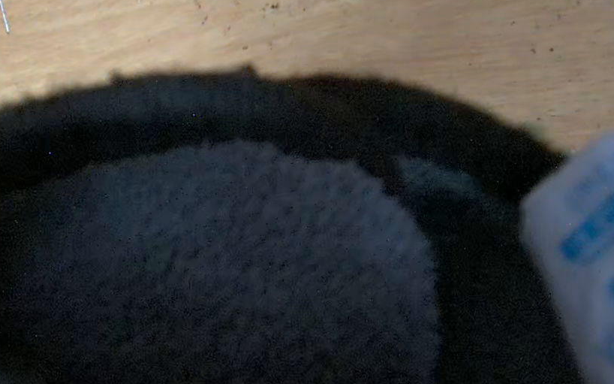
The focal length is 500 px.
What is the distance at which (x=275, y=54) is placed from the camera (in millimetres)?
256

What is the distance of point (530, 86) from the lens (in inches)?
9.62

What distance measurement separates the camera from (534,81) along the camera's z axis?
24.5 centimetres

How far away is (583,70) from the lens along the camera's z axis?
0.24m

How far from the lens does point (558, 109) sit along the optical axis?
242 millimetres

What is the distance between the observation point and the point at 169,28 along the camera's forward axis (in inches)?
10.36

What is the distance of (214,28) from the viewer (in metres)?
0.26
